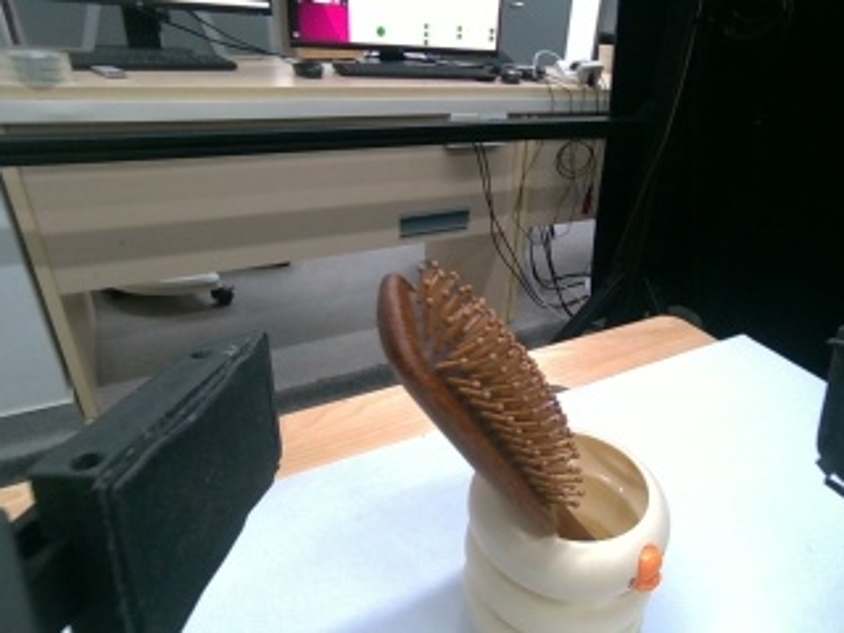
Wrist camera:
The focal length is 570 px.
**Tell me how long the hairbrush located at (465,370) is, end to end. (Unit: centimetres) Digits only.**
12.5

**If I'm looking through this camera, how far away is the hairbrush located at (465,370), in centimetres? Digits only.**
20.7

